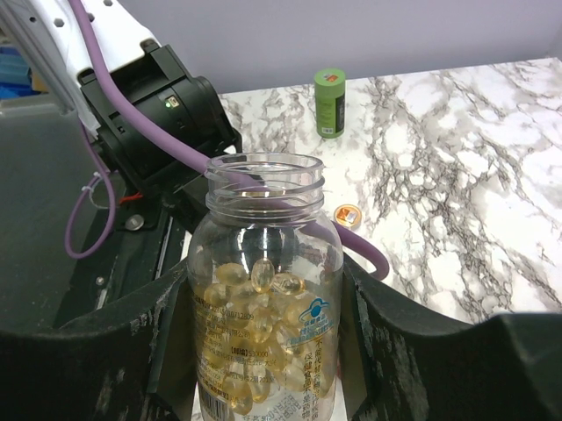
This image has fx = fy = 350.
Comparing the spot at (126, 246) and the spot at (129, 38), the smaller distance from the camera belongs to the spot at (129, 38).
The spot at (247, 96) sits seventy-two centimetres from the camera.
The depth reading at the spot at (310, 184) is nine centimetres.
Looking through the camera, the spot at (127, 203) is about fifty-seven centimetres away.
